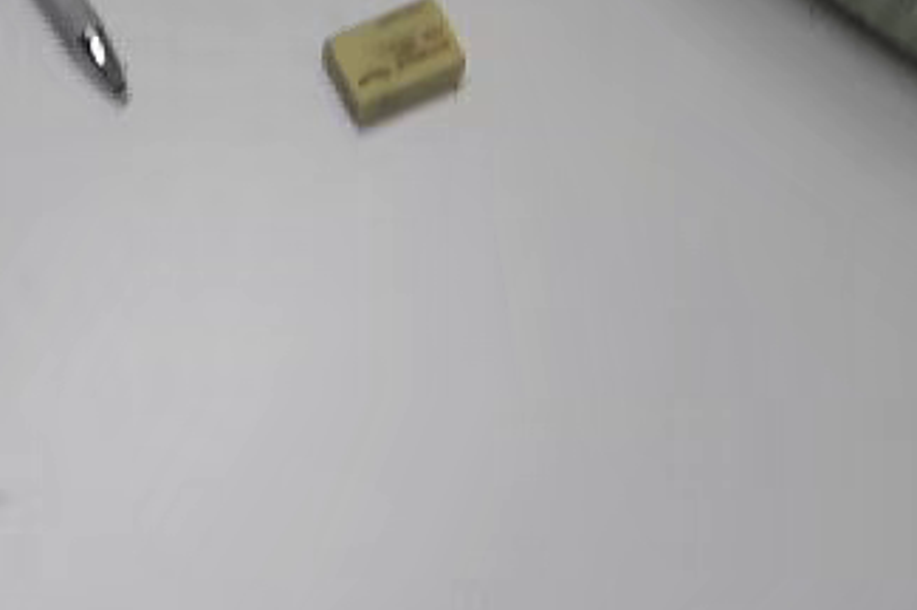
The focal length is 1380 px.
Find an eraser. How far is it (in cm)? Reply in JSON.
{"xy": [396, 55], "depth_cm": 35.2}
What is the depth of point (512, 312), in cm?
35.0
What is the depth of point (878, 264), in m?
0.359
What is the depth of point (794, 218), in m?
0.360
